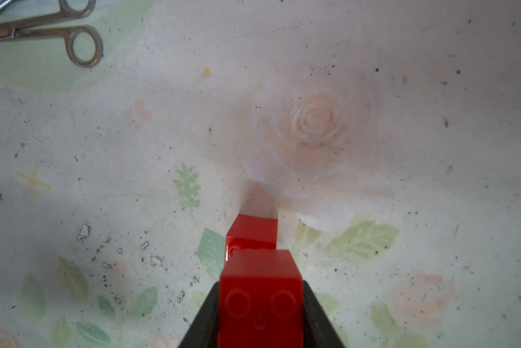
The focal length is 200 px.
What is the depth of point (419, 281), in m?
0.158
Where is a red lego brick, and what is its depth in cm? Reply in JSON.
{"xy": [261, 280], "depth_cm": 7.7}
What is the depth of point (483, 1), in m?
0.132
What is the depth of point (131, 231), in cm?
17.8
